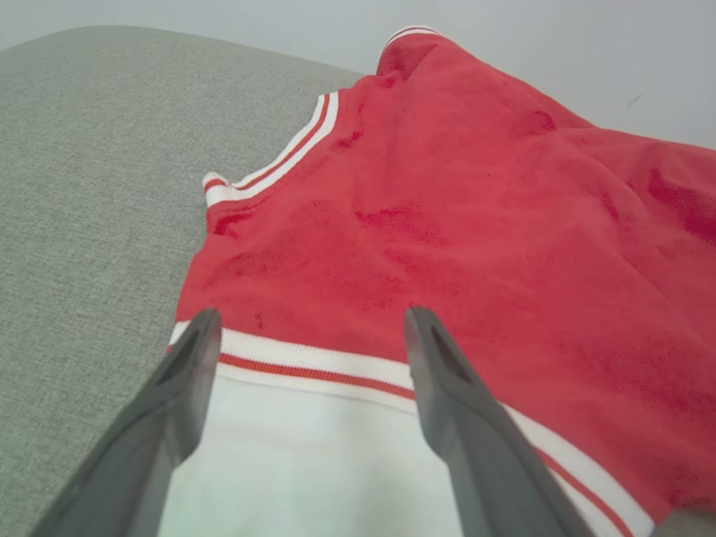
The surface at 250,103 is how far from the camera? It's 299mm away.
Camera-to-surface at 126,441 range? 67mm or so.
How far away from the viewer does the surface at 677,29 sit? I'd estimate 536mm.
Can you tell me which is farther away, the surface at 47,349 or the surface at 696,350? Looks like the surface at 696,350.
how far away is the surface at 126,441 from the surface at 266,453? That's roughly 72mm.
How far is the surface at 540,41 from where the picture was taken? Close to 556mm.
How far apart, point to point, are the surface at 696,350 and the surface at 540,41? 479mm or so.
